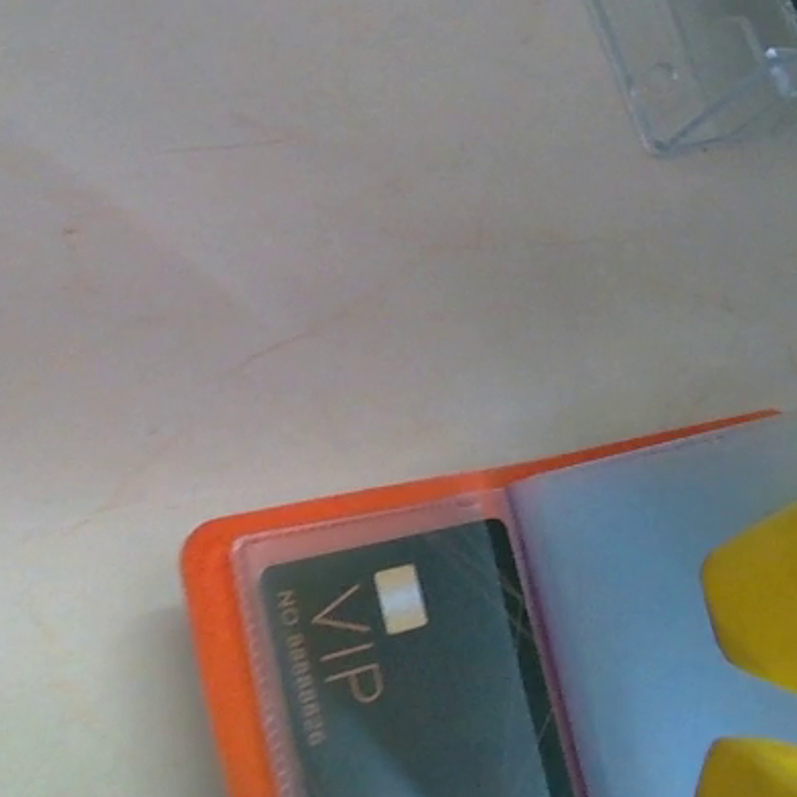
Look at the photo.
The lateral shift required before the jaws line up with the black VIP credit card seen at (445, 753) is 2.5 centimeters to the right.
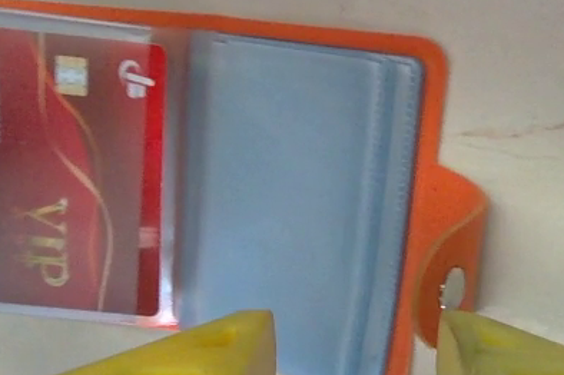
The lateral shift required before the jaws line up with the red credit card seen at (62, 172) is 8.5 centimeters to the left.
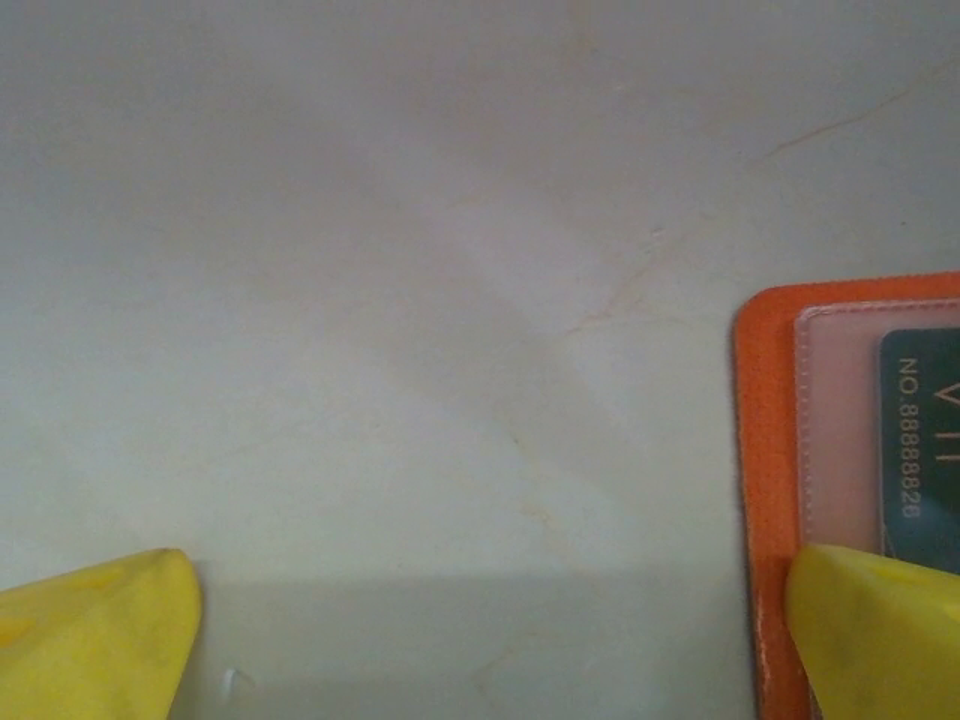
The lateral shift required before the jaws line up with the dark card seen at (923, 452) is 7.0 centimeters to the right.
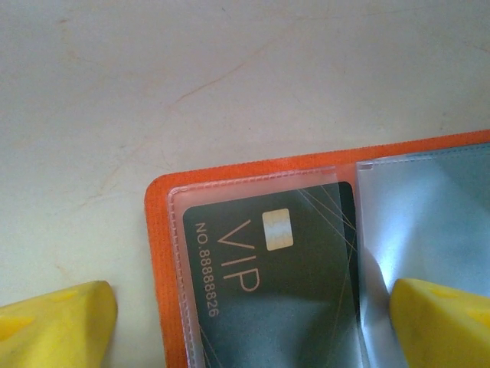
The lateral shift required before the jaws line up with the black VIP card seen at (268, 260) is 0.5 centimeters to the right.
